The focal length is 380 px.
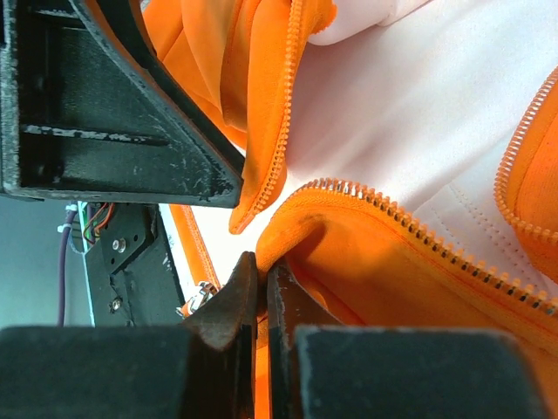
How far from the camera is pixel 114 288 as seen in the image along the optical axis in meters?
0.346

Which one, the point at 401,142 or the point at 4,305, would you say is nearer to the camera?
the point at 401,142

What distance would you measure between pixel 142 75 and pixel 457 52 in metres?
0.162

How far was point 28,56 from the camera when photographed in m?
0.121

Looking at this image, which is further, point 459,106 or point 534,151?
point 459,106

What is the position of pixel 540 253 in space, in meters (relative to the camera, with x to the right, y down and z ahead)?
(0.097, 0.016, 0.142)

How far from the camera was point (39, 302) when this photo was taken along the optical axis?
44.6 centimetres

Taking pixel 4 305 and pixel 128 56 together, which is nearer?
pixel 128 56

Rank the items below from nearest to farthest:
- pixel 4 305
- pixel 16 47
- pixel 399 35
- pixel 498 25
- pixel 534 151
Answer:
pixel 16 47 < pixel 534 151 < pixel 498 25 < pixel 399 35 < pixel 4 305

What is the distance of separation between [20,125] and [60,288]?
339 mm

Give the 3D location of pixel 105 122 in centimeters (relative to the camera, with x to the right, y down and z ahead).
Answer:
(-6.3, -3.2, 13.5)

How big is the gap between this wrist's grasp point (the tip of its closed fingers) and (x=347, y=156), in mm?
106

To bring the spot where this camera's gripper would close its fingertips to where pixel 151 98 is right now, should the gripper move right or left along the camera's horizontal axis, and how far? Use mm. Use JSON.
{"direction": "left", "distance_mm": 39}

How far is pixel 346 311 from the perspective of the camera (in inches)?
4.95

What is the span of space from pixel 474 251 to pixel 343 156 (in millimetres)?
93

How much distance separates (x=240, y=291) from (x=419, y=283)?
0.051 m

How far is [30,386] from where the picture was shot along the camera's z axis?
0.030m

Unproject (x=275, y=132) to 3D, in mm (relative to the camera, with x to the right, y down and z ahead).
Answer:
(-1, -28, 140)

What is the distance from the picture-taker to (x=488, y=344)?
3.4cm

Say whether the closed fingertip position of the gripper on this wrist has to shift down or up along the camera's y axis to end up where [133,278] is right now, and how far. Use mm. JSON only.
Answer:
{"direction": "down", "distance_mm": 42}

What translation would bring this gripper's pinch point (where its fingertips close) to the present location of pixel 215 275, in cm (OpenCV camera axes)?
(-4.0, 2.8, 12.6)

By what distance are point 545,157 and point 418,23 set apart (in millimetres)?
109

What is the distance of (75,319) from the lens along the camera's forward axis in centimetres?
38.5

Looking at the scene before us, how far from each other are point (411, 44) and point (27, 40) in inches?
7.46

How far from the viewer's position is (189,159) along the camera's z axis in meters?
0.141

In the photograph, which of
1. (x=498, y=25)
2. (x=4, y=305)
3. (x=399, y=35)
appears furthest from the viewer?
(x=4, y=305)

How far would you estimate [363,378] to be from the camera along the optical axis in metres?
0.031
